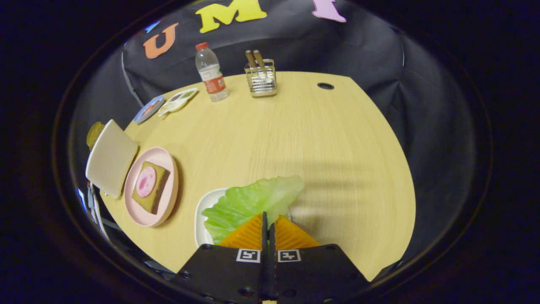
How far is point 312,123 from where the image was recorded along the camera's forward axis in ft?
0.907

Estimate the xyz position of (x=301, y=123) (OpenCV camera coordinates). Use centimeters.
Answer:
(5.8, -7.3, 27.8)

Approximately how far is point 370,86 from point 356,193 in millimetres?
720

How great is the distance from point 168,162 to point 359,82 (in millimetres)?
890

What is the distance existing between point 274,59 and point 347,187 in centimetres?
69.3

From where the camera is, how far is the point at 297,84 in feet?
1.253

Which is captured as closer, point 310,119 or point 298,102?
point 310,119

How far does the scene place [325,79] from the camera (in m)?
0.401

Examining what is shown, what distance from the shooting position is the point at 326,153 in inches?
9.20

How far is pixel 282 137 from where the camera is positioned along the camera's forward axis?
262 mm

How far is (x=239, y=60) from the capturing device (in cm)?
51.9

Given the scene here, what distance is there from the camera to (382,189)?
18.0 cm

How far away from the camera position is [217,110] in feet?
1.106

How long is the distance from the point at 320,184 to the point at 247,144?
0.157 metres

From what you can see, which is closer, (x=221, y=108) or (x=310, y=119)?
(x=310, y=119)

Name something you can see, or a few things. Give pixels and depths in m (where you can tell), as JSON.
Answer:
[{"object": "metal holder", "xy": [260, 80], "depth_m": 0.306}, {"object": "lettuce leaf", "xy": [253, 202], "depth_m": 0.151}, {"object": "water bottle", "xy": [211, 74]}, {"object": "pink plate", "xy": [168, 198], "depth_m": 0.169}, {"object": "pale toaster", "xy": [110, 157]}, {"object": "white tray", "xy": [202, 211]}]

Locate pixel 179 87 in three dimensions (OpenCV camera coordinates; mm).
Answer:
(-613, -494, 612)

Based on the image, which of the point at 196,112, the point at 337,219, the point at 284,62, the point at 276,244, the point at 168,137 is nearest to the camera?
the point at 276,244
